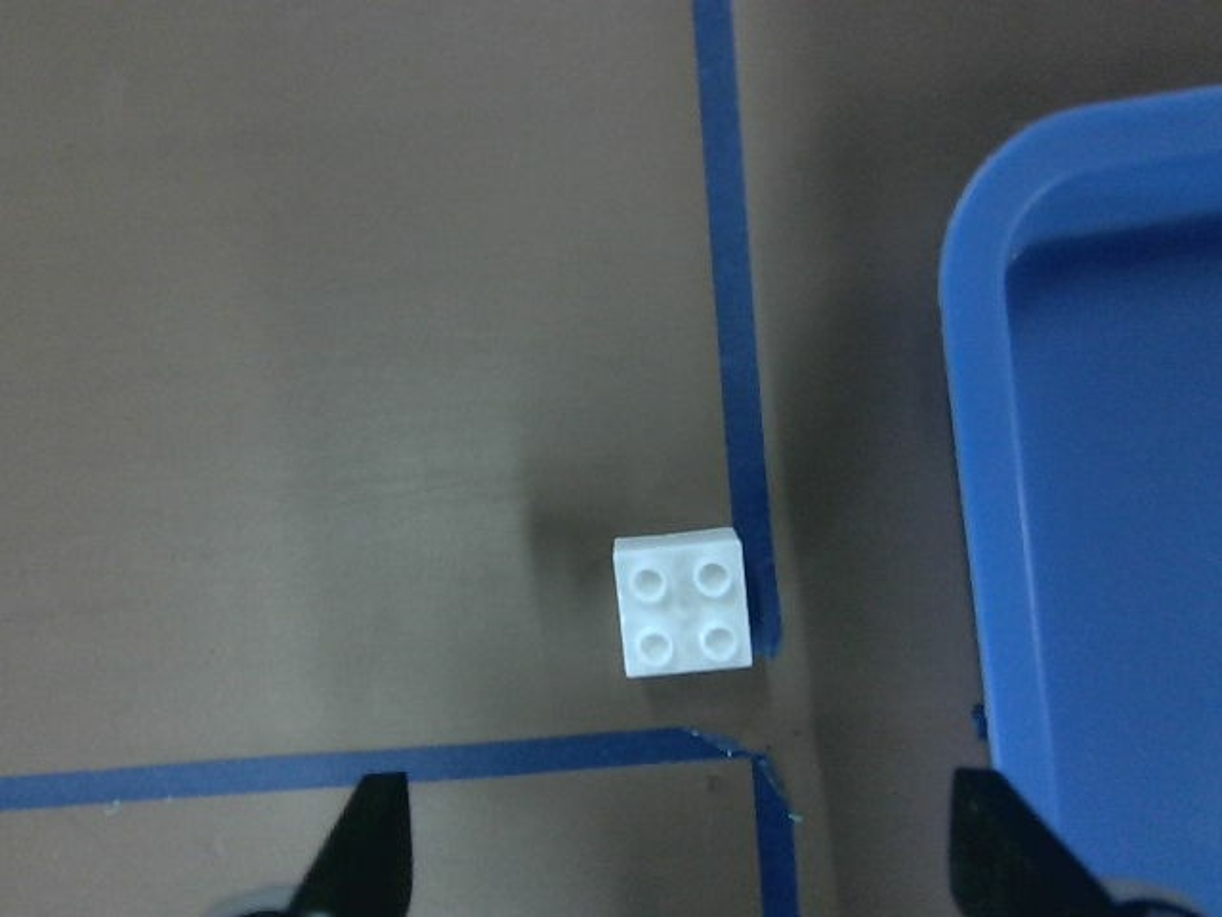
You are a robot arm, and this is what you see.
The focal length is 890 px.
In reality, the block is 3.1 cm wide.
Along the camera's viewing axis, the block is 21.8 cm out.
